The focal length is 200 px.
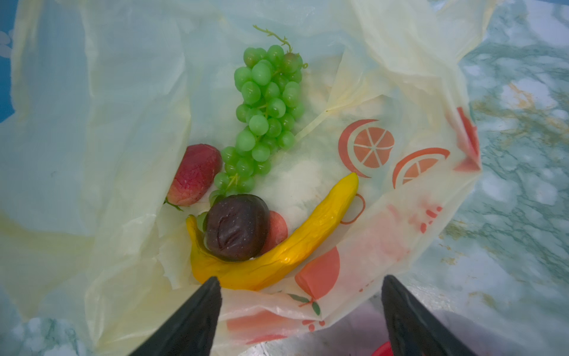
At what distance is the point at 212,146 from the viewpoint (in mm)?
234

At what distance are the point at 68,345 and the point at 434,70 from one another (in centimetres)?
39.8

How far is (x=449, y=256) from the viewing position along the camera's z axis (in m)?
0.19

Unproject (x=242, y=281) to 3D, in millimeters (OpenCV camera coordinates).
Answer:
(-50, 88, 171)

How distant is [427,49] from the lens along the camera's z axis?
0.353 feet

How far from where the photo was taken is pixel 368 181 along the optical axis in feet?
0.70

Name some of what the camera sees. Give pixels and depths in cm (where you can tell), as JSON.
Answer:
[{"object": "plastic bag", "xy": [400, 92]}, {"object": "reddish fruit", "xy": [279, 229], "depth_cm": 21.1}, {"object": "red strawberry", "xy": [196, 174], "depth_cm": 20.9}, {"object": "yellow banana", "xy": [277, 256], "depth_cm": 17.4}]

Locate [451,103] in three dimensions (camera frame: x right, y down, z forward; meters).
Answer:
(0.082, -0.036, 0.108)

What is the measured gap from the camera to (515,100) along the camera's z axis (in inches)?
8.48

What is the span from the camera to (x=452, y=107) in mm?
109

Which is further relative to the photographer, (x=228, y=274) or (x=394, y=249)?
(x=228, y=274)

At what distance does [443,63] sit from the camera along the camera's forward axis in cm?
10.6

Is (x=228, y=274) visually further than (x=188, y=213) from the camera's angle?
No

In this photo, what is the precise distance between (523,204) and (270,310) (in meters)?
0.25

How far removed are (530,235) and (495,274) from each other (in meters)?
0.05

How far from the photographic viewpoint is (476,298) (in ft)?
0.58

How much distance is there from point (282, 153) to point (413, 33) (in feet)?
0.51
